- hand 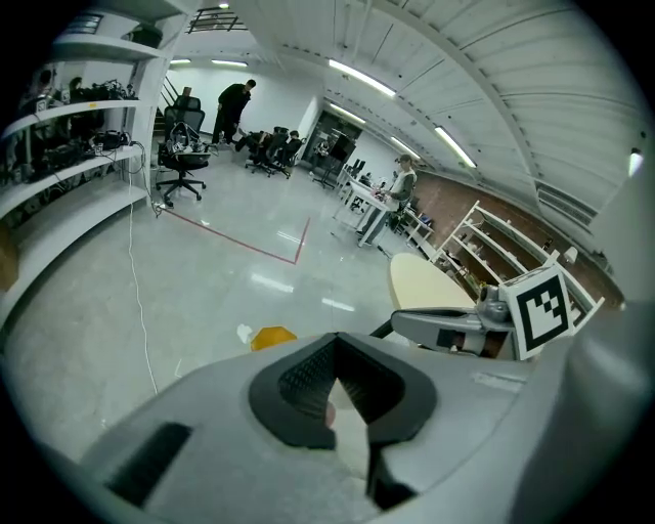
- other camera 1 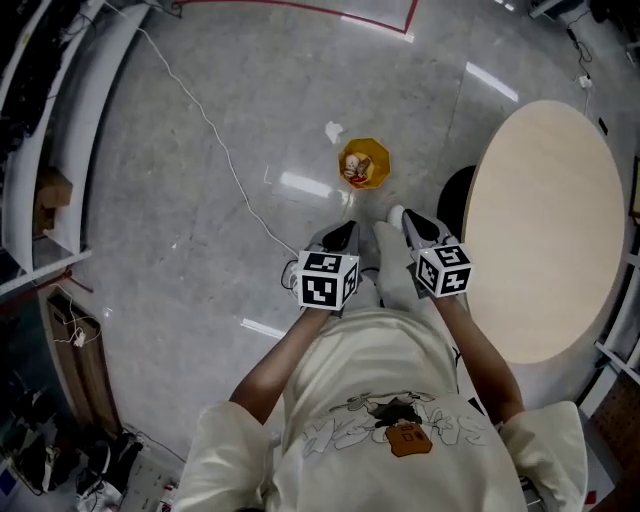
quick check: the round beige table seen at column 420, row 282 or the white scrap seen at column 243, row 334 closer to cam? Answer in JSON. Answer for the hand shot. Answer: {"value": "round beige table"}
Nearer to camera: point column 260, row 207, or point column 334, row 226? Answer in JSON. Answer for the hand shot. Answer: {"value": "point column 260, row 207"}
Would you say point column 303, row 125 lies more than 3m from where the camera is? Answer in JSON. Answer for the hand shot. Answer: {"value": true}
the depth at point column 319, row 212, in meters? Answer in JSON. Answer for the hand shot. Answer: {"value_m": 2.9}
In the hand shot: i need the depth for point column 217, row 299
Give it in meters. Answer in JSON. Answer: {"value_m": 0.9}
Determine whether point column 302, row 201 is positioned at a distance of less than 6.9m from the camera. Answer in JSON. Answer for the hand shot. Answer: {"value": true}
